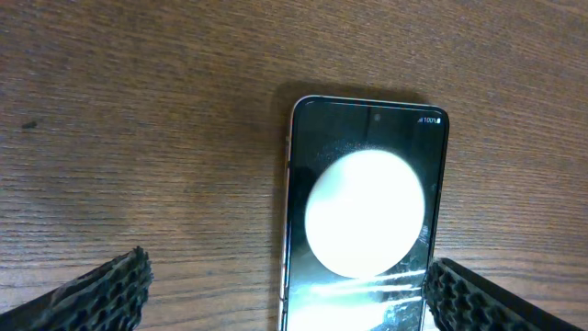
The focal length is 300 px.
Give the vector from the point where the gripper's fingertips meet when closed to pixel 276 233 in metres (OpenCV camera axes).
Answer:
(-0.007, -0.005, 0.031)

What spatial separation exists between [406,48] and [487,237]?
108 mm

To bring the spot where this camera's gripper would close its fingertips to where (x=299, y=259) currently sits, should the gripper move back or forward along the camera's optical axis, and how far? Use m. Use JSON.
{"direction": "forward", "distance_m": 0.029}

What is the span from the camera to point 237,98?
11.5 centimetres

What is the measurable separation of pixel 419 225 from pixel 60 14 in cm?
15.9

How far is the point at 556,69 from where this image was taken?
0.155 meters

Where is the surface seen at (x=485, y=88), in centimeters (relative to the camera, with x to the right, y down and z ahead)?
(9.4, -3.8, 14.5)

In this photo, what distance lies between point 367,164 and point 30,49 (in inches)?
4.96

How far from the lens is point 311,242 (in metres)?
0.123

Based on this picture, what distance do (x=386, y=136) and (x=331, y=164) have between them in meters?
0.027

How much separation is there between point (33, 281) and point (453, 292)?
140 millimetres

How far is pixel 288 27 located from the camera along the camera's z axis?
117 mm

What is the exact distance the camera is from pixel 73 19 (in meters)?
0.099

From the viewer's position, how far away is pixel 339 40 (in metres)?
0.123

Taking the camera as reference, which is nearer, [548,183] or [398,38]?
[398,38]

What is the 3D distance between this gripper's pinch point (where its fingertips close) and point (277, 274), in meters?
0.037

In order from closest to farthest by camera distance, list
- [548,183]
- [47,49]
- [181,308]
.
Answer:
[47,49] < [181,308] < [548,183]

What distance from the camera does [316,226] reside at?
0.123 m

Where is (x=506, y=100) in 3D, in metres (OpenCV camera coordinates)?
(0.107, -0.033, 0.149)

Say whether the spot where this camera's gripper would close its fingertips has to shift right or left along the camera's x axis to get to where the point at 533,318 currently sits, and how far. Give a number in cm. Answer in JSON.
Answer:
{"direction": "right", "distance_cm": 4.9}

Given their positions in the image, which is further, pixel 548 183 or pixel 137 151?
pixel 548 183

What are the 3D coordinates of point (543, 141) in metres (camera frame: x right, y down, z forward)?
(0.134, -0.014, 0.159)

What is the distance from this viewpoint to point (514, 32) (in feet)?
0.476

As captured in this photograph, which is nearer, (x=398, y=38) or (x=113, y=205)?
(x=113, y=205)

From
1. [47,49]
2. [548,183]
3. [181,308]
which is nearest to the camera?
[47,49]

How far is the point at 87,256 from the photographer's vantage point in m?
0.109

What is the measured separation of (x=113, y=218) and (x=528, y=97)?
201 mm
